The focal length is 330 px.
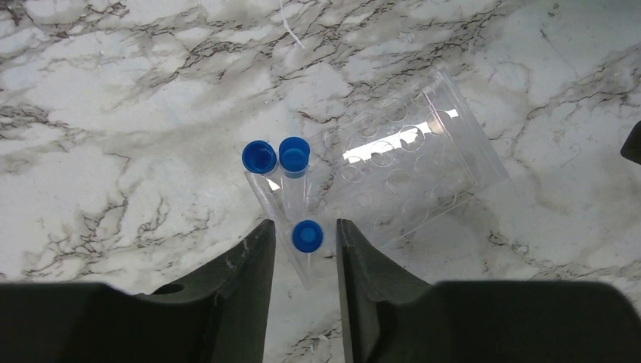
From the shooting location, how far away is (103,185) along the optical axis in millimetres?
215

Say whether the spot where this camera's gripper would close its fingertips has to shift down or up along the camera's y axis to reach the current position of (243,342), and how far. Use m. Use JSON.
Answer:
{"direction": "down", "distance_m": 0.024}

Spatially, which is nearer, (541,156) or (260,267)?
(260,267)

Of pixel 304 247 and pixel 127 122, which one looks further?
pixel 127 122

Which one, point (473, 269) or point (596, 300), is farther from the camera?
point (473, 269)

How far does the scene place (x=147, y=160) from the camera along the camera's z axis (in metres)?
0.22

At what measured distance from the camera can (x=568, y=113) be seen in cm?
22.7

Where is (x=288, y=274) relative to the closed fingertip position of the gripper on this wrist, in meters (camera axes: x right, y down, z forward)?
(-0.016, 0.039, 0.064)

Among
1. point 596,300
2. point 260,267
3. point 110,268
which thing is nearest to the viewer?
point 596,300

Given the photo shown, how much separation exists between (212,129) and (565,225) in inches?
9.77

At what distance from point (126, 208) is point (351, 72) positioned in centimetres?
17.6

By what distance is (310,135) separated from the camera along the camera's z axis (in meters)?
0.22

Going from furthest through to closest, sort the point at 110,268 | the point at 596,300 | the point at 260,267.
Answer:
the point at 110,268
the point at 260,267
the point at 596,300

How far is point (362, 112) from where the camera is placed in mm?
223

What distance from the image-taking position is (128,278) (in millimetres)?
210

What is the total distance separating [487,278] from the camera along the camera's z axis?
0.22m

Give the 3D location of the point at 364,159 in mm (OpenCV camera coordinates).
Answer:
(28, -17, 221)

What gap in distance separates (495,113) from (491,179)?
0.151 ft

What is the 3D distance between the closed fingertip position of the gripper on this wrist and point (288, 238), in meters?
0.07

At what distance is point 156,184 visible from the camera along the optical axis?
21.6cm

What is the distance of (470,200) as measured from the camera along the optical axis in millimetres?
221

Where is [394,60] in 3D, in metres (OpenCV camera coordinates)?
(0.050, -0.087, 0.227)

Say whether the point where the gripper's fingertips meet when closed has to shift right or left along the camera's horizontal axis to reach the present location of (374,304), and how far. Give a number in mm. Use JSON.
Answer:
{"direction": "right", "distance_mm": 17}

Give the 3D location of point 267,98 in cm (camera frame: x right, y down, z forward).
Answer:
(-3.8, -5.9, 22.2)

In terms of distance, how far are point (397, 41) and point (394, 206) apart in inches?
4.51

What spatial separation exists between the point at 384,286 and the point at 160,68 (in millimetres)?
219

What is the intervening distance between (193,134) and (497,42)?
22.1 cm
